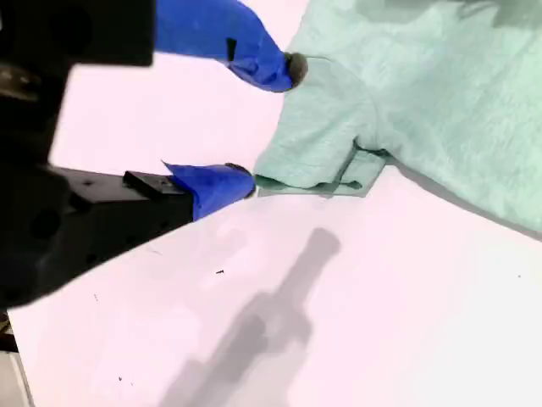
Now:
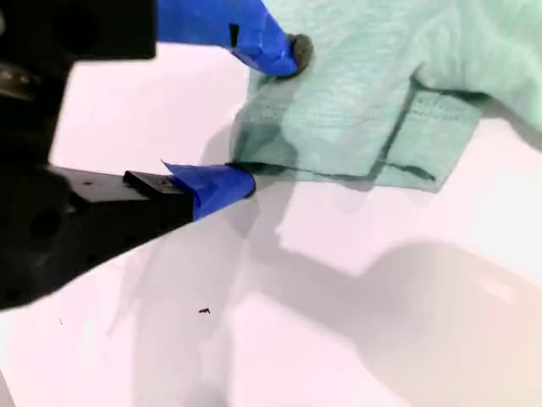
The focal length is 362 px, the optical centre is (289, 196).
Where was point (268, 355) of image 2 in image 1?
[256, 293]
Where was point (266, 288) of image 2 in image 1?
[259, 255]
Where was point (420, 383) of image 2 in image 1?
[337, 290]
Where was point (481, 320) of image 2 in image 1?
[367, 254]
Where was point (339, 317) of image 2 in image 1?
[300, 264]
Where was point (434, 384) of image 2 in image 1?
[343, 288]
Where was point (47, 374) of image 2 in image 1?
[70, 343]
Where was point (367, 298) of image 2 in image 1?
[316, 252]
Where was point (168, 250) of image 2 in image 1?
[194, 240]
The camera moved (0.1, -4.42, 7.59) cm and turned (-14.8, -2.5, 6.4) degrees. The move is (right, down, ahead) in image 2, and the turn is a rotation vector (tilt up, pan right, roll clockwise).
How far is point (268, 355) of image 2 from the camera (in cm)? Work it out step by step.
Same point in image 1: (256, 293)
Lens distortion: too large to triangulate
Depth by eye ≈ 10.5 cm
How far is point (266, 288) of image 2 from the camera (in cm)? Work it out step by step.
Same point in image 1: (259, 255)
Lens distortion: too large to triangulate
Depth by eye ≈ 10.9 cm
